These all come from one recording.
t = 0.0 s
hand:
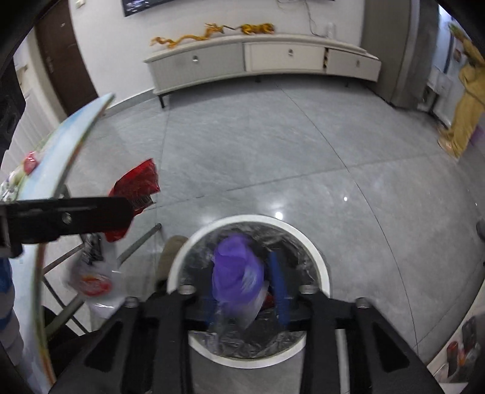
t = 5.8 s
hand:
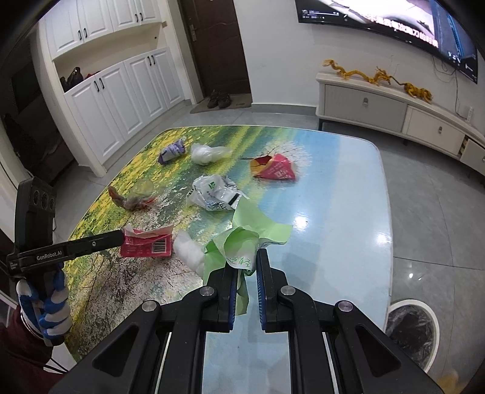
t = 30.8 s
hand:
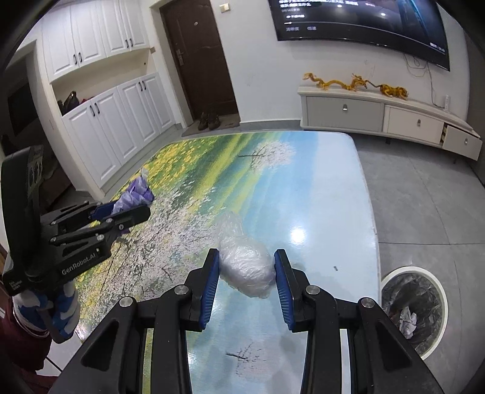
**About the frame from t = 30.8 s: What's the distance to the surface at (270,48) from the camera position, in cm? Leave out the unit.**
109.5

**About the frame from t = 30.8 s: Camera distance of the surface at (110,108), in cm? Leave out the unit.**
135.4

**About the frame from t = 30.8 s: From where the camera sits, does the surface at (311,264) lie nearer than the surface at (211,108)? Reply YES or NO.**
YES.

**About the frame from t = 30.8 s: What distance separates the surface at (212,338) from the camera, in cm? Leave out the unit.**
15.5

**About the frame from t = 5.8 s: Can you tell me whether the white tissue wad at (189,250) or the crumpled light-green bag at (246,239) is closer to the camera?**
crumpled light-green bag

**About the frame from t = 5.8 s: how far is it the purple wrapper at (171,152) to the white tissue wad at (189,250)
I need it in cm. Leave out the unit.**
25.0

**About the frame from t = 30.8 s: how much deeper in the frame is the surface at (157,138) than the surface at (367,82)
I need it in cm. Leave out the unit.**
112.2

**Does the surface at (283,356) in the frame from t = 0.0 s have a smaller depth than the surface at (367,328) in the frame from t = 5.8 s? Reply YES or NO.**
NO.

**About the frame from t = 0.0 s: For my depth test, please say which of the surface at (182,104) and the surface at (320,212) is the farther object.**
surface at (182,104)

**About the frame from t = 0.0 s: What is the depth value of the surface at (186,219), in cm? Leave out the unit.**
63.2

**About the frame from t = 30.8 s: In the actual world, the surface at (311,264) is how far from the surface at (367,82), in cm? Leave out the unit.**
154.7

